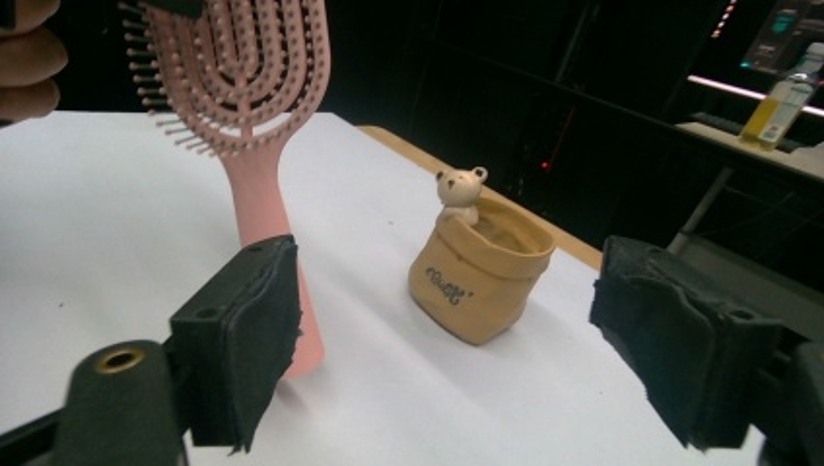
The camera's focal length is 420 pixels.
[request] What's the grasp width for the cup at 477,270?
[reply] 7 cm
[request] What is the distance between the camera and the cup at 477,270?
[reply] 26 cm, roughly.
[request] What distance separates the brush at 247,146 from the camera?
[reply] 18 cm or so.
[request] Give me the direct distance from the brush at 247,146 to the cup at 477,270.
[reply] 15 cm
